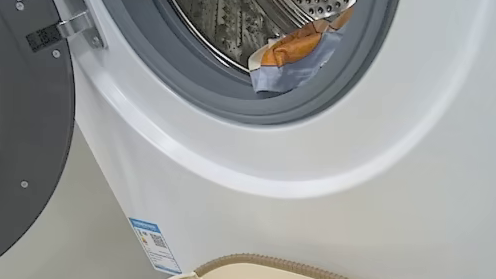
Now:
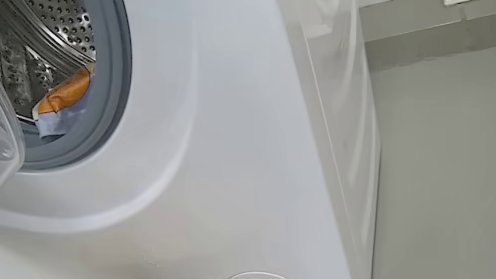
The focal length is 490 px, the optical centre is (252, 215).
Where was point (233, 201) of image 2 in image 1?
[451, 206]
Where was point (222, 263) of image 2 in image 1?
[409, 266]
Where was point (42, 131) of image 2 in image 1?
[258, 84]
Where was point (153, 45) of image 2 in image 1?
[422, 15]
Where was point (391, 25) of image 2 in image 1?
out of view
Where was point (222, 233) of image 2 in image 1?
[423, 236]
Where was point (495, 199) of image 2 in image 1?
out of view
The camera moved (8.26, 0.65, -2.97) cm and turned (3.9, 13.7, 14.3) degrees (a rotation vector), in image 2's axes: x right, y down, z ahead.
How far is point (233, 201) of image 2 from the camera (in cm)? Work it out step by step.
Same point in image 1: (451, 206)
Lens distortion: small
Without the rotation = (451, 206) rotated by (-3.9, -13.7, -14.3) degrees = (322, 207)
Disparity in x = 322 − 233 = 89 px
Pixels from centre = 322 − 252 = 70 px
Depth = (focal length × move right − pixels from centre × move ahead) / disparity = (490 × 8.26 − 70 × (-2.97)) / 89 = (4047.4 − (-207.9)) / 89 = 4255.3 / 89 = 47.8 cm
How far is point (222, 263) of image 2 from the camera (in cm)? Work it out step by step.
Same point in image 1: (409, 266)
Lens distortion: small
Without the rotation = (409, 266) rotated by (-3.9, -13.7, -14.3) degrees = (300, 272)
Disparity in x = 300 − 222 = 78 px
Pixels from centre = 300 − 252 = 48 px
Depth = (focal length × move right − pixels from centre × move ahead) / disparity = (490 × 8.26 − 48 × (-2.97)) / 78 = (4047.4 − (-142.56)) / 78 = 4189.96 / 78 = 53.7 cm
